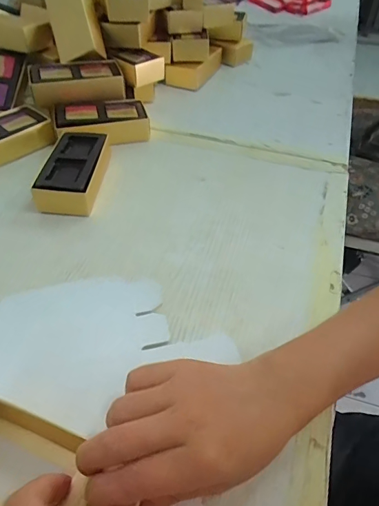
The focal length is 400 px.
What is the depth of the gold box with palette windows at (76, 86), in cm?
52.5
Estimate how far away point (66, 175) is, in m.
0.43
